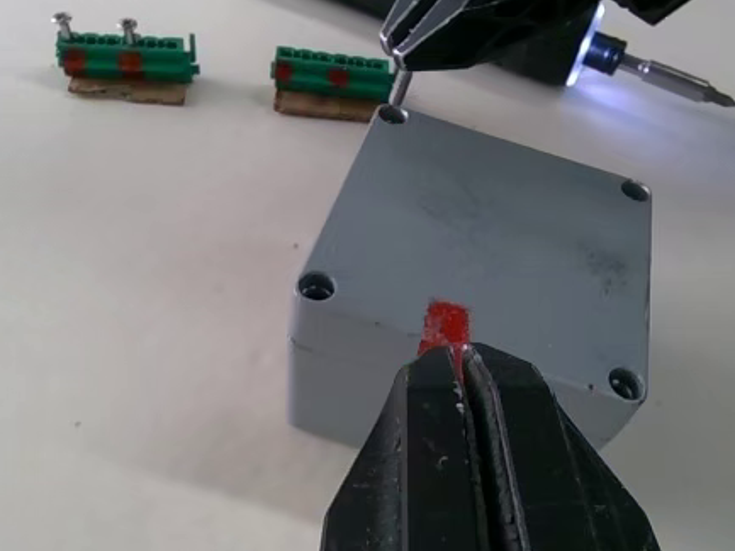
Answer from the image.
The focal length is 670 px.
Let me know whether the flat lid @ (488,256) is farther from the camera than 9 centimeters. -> yes
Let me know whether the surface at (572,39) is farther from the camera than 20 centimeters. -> yes
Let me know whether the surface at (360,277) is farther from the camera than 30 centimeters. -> no
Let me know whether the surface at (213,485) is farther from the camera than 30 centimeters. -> no
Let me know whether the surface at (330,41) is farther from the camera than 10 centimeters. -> yes
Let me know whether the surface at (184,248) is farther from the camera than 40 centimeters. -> no
